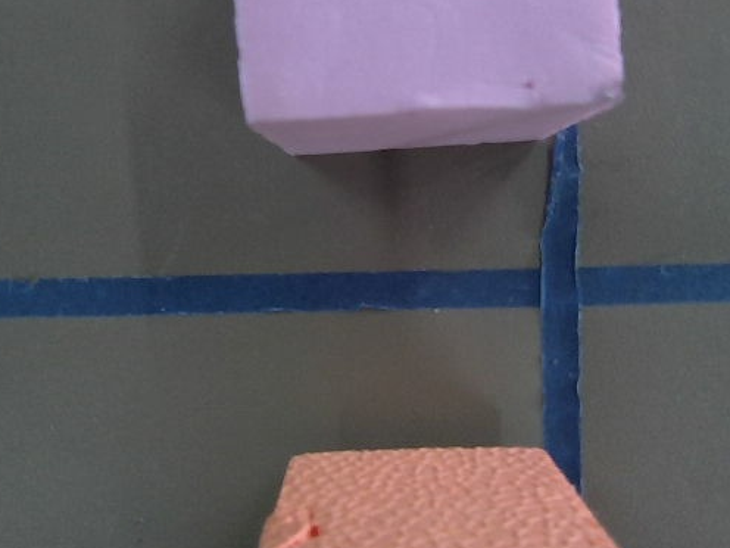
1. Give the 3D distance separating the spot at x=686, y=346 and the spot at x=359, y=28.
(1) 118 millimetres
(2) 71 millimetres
(1)
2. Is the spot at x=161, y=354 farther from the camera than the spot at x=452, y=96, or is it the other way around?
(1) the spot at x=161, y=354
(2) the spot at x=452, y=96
(1)
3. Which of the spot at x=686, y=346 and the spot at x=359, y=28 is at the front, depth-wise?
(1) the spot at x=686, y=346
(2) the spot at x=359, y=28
(2)
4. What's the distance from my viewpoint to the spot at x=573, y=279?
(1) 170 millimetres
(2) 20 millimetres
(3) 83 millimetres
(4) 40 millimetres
(1)
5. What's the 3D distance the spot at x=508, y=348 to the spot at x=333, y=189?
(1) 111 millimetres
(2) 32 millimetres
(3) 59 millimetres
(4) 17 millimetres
(3)
